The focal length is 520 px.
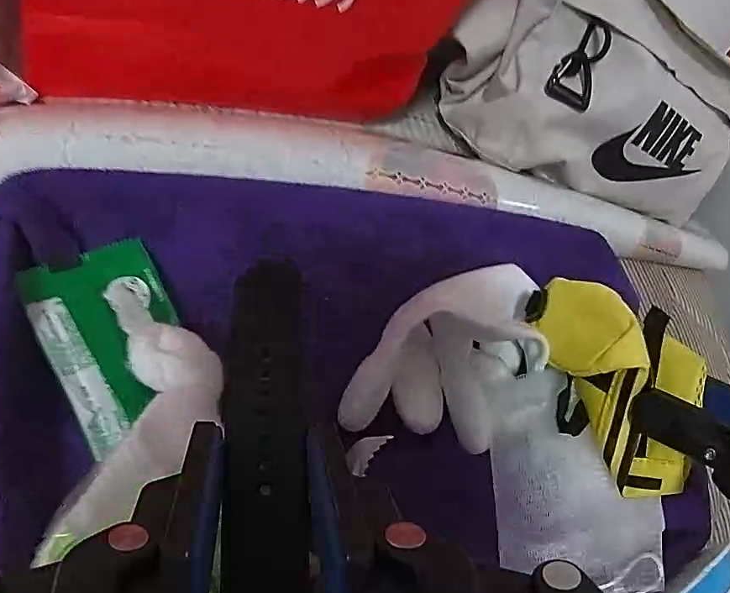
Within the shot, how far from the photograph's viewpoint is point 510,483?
21.0 centimetres

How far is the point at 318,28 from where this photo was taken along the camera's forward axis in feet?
0.784

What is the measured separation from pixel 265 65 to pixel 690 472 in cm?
28.1

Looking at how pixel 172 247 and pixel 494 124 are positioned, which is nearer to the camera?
pixel 172 247

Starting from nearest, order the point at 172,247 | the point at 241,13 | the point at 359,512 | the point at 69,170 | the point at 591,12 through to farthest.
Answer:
the point at 359,512 → the point at 69,170 → the point at 172,247 → the point at 241,13 → the point at 591,12

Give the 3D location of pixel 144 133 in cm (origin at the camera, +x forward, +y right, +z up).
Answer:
(19.0, -8.8, 6.8)

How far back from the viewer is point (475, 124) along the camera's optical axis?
32.7 centimetres

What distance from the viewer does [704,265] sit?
0.455 metres

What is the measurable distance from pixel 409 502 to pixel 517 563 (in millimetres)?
58

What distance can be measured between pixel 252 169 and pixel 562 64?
0.712 feet

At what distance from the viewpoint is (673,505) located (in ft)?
0.768

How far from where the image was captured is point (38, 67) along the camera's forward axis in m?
0.207

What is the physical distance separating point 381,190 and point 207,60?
11.2 centimetres

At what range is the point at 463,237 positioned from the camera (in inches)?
10.24

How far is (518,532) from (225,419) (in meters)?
0.148

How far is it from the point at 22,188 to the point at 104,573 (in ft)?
0.475

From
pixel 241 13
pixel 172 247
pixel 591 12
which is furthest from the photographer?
pixel 591 12

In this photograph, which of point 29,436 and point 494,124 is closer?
point 29,436

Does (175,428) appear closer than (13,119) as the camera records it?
Yes

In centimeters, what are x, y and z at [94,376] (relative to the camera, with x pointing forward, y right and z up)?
(15.0, -8.7, -2.6)

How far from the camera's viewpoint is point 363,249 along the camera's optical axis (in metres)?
0.234

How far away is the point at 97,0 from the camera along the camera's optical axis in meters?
0.188

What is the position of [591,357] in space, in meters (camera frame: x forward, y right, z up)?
(0.192, 0.091, -0.023)
